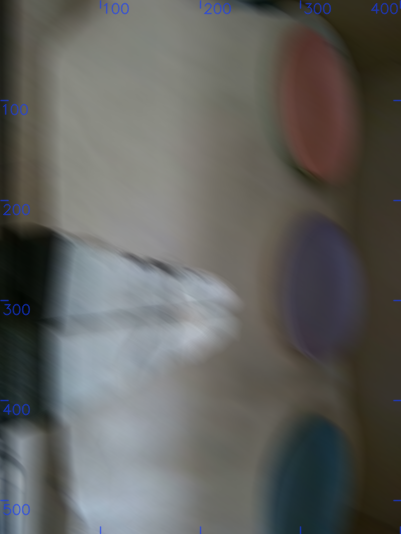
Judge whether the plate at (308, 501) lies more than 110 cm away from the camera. no
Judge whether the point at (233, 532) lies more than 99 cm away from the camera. no
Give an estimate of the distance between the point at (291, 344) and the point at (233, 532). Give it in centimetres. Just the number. 22.2
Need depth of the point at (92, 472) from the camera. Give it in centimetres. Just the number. 40.5
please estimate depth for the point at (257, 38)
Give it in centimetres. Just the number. 41.8
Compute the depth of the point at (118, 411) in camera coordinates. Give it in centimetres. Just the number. 39.7
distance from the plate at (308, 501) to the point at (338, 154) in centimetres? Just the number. 48.4
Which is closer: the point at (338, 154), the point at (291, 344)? point at (291, 344)
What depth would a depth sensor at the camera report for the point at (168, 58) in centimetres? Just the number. 39.8
